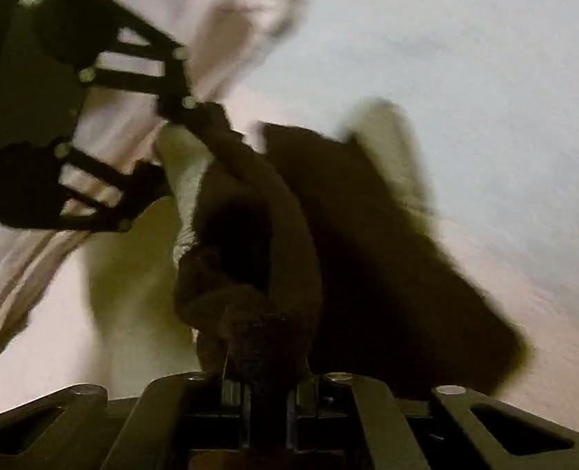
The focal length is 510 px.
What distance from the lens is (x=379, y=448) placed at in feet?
0.227

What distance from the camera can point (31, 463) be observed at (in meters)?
0.059

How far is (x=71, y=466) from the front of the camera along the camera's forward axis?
63 millimetres

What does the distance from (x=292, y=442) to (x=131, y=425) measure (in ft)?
0.102

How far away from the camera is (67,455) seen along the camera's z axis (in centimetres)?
6.4

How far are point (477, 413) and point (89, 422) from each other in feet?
0.211

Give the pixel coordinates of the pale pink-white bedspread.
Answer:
(575, 113)

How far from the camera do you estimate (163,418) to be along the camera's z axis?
7.6 cm

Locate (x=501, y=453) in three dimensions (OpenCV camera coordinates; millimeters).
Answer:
(31, 32, 65)

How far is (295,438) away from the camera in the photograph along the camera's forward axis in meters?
0.089

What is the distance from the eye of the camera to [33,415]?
2.85 inches

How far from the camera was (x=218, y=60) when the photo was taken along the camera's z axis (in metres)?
0.406

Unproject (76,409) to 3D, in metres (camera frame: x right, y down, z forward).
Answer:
(-0.035, 0.029, 0.076)
